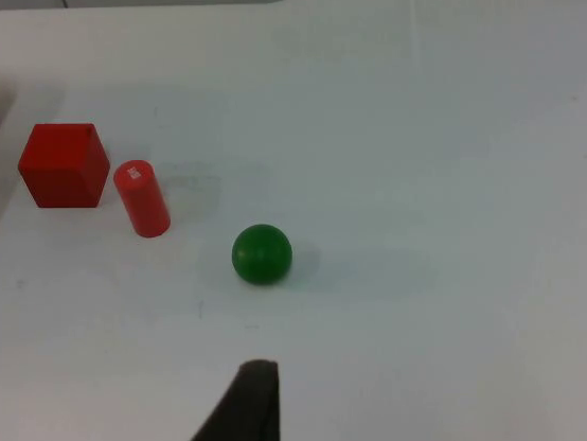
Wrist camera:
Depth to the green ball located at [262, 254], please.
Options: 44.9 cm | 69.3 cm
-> 44.9 cm
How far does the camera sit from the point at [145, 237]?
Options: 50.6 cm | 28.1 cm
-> 50.6 cm
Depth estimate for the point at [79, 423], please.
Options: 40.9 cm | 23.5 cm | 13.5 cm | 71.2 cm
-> 40.9 cm
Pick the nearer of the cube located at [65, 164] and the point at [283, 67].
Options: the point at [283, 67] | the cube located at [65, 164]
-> the cube located at [65, 164]
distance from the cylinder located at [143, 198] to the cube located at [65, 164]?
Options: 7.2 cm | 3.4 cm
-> 7.2 cm
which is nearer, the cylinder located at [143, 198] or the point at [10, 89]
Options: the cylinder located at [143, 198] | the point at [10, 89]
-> the cylinder located at [143, 198]
